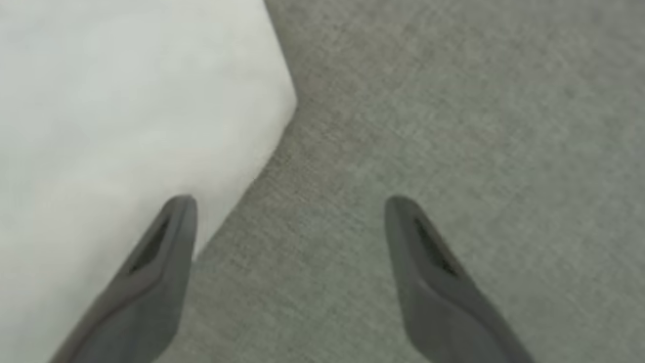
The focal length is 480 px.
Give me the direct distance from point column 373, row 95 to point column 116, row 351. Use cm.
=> 9.1 cm.
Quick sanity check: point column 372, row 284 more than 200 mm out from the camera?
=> No.
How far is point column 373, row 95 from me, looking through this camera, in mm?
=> 131 mm.
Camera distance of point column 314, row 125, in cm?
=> 12.9 cm.
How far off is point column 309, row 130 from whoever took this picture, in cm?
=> 13.0 cm.
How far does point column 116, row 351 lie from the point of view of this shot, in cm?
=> 6.9 cm.
